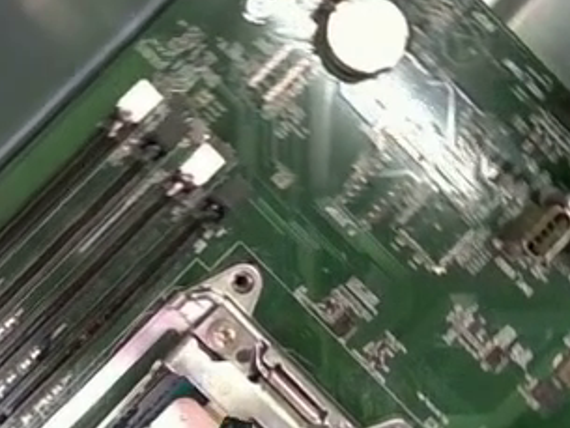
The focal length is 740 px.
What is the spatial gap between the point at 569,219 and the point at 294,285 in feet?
0.226

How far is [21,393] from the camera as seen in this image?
17.9cm

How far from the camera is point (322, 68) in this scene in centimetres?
19.4

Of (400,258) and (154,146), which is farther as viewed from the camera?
(400,258)

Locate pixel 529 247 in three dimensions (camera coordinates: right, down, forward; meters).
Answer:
(0.059, 0.008, 0.194)

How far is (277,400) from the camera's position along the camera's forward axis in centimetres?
18.8

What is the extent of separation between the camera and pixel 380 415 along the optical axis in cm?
20.0

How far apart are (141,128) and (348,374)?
0.272ft

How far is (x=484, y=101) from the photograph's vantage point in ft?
0.668

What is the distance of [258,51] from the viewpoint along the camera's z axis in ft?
0.626

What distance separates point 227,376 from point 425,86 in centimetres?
9.0

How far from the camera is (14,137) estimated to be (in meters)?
0.172

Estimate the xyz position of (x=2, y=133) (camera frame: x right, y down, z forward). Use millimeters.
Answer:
(-65, -18, 162)

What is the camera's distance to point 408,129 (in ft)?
0.655

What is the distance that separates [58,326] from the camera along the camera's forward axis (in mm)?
181

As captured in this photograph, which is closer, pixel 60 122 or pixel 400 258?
pixel 60 122

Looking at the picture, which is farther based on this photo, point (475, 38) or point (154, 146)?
point (475, 38)

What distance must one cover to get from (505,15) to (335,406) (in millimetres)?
119

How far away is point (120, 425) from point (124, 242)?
0.148 feet

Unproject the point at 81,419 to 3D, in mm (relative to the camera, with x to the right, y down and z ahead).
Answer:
(-51, 52, 183)

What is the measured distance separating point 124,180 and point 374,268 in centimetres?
6.8
